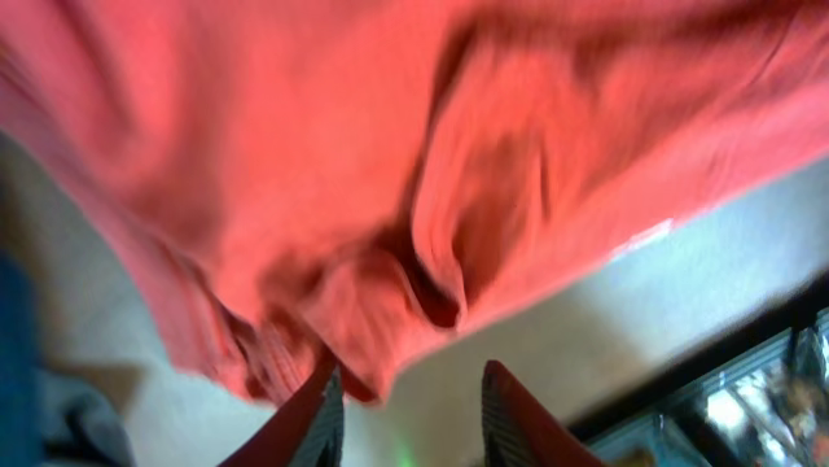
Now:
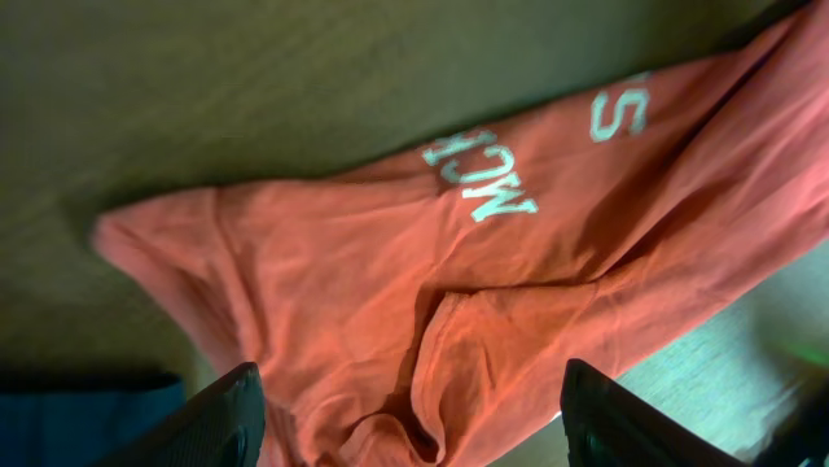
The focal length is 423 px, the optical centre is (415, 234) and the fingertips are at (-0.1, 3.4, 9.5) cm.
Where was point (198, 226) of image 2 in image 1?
out of view
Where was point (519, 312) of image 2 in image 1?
[614, 82]
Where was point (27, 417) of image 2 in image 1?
out of view
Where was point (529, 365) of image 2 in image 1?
[609, 186]
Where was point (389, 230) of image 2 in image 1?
out of view
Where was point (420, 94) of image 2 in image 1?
out of view
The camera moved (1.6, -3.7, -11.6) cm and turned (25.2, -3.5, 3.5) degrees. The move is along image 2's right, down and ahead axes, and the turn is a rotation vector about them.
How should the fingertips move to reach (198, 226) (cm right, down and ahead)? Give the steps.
Same point in image 1: out of view, so can't triangulate
Depth ≈ 21.2 cm
Right of the camera = (x − centre x) × depth / focal length = (198 − 415) × 21.2 / 423 = -10.9 cm
Down from the camera = (y − centre y) × depth / focal length = (226 − 234) × 21.2 / 423 = -0.4 cm
Offset = (right, down, depth) − fingertips = (-10.9, -0.4, 21.2) − (-0.1, 3.4, 9.5) = (-10.8, -3.8, 11.7) cm
Between the fingers? no
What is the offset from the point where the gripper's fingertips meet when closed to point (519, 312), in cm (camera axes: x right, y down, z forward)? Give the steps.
Same point in image 1: (614, 82)
Lens distortion: small
With the camera's turn undone = (614, 82) rotated by (-25.2, 3.5, -3.5) degrees = (629, 261)
Disparity in x = 629 − 519 = 110 px
Pixels from centre = 629 − 415 = 214 px
Depth = (focal length × move right − pixels from centre × move ahead) / disparity = (423 × 1.6 − 214 × (-11.6)) / 110 = (676.8 − (-2482.4)) / 110 = 3159.2 / 110 = 28.7 cm
Right of the camera = (x − centre x) × depth / focal length = (519 − 415) × 28.7 / 423 = 7.1 cm
Down from the camera = (y − centre y) × depth / focal length = (312 − 234) × 28.7 / 423 = 5.3 cm
Offset = (right, down, depth) − fingertips = (7.1, 5.3, 28.7) − (-0.1, 3.4, 9.5) = (7.2, 1.9, 19.2) cm
Between the fingers? no
